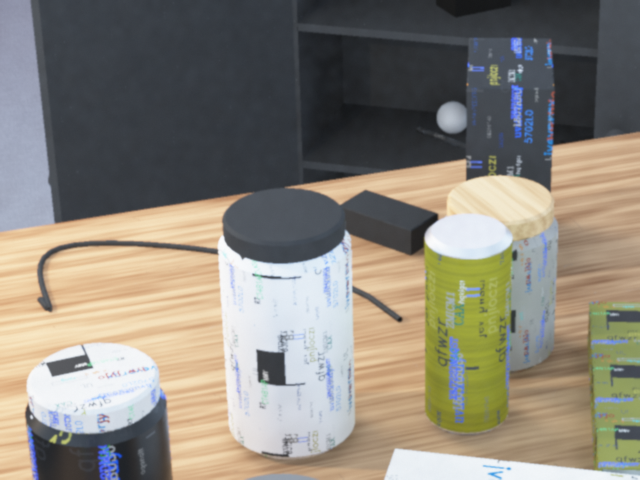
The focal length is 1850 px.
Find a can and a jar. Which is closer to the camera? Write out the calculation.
Can: at (467, 323), depth ≈ 112.0 cm
Jar: at (98, 416), depth ≈ 95.3 cm
Comparison: 95.3 < 112.0
Closer to the camera: jar
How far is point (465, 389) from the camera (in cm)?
114.2
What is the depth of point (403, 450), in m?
1.10
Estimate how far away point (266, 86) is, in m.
2.16
